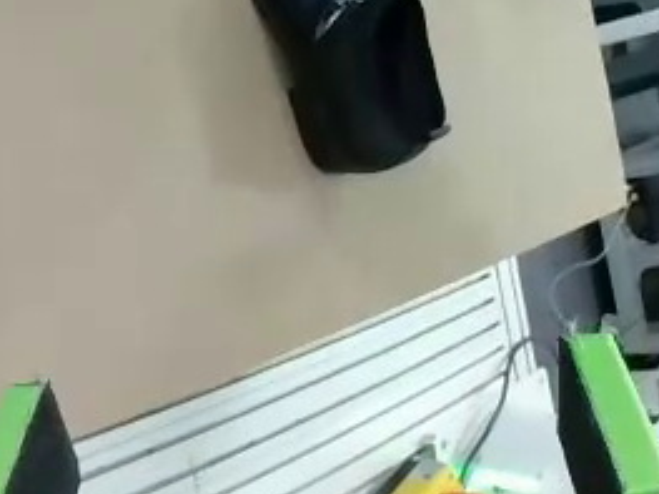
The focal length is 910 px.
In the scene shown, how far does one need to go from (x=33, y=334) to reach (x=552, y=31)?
68.5cm

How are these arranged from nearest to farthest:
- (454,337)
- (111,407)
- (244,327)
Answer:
(111,407) < (244,327) < (454,337)

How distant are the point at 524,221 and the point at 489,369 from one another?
0.781ft

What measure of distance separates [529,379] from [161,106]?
684 millimetres

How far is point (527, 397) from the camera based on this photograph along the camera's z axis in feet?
3.53

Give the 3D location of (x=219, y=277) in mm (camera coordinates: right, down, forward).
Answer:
(-73, 21, 603)

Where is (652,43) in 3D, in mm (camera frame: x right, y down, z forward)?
(1049, -632, 2765)

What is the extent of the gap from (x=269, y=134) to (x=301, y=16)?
8.8cm

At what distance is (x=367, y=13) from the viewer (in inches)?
23.64

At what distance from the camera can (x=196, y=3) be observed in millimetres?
604

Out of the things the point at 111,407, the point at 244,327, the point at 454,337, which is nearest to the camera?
the point at 111,407

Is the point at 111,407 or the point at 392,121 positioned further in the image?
the point at 392,121

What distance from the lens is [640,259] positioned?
267.5cm

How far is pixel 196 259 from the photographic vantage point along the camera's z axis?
1.944 ft

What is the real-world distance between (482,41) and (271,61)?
286 mm

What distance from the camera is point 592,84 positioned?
102.4 cm

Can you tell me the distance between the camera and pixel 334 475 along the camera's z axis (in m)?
0.86

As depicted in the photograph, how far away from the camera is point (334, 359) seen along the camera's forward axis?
2.877 feet

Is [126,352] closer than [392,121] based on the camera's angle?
Yes

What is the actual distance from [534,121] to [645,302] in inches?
81.44

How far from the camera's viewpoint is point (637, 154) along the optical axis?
2727mm

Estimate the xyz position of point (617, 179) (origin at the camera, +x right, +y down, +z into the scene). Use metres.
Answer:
(0.343, -0.075, 1.047)
